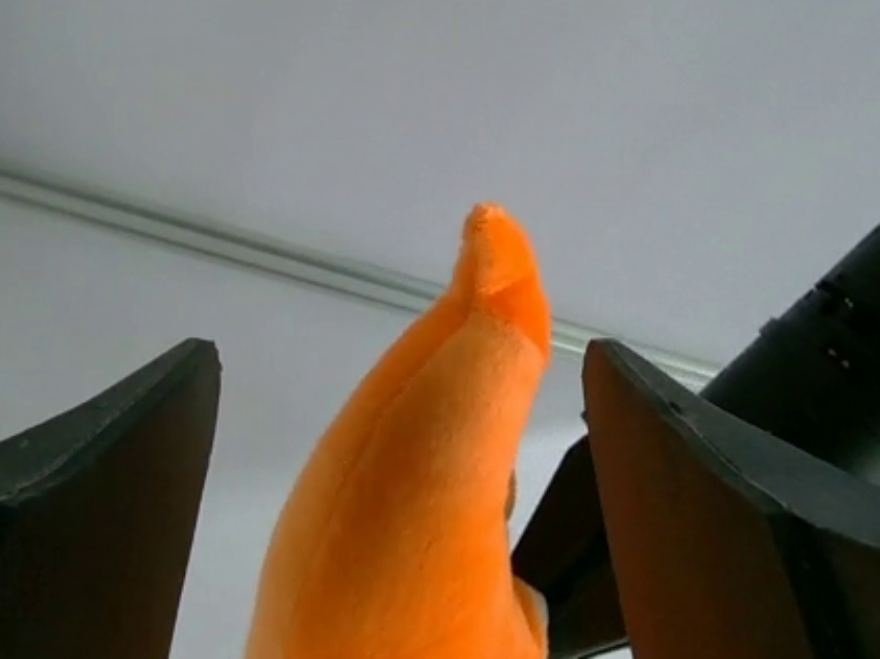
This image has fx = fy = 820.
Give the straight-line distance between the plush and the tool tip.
0.062 meters

